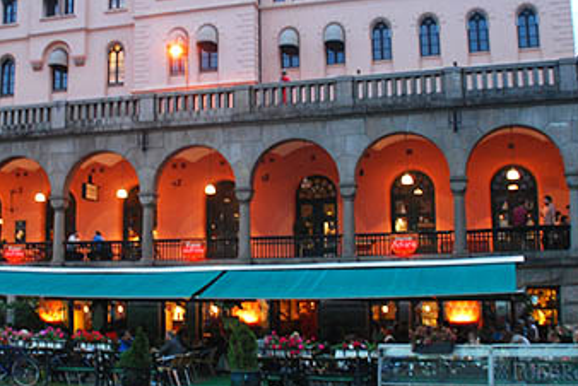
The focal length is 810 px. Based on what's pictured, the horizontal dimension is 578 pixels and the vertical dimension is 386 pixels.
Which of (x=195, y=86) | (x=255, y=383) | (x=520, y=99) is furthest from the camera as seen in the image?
(x=195, y=86)

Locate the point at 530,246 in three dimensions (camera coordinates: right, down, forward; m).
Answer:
(6.94, 1.54, 23.80)

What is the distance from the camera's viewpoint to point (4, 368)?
18.9m

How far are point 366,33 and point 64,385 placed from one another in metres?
18.5

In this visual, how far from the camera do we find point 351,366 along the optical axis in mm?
17057

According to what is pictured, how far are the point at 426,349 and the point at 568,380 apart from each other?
259 cm

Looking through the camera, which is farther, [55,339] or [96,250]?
[96,250]

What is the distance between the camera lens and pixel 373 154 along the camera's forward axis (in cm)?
2753

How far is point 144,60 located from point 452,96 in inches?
560

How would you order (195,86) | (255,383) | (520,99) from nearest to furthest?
(255,383) → (520,99) → (195,86)

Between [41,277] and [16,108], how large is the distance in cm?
811

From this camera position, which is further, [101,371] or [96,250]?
[96,250]

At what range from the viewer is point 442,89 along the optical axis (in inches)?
932

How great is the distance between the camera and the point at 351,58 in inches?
1244

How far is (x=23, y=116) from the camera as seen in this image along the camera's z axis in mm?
27315

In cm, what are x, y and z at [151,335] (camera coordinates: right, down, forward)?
(-434, 449, 2531)

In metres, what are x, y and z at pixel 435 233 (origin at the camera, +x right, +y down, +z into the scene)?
(4.27, 1.17, 24.03)

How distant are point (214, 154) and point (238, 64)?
4.49 metres

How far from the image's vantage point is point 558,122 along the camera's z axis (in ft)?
74.9

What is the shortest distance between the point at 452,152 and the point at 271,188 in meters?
7.48

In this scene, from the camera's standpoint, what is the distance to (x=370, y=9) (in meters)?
31.7

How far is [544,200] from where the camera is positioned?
84.8ft

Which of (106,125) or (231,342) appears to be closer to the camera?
(231,342)
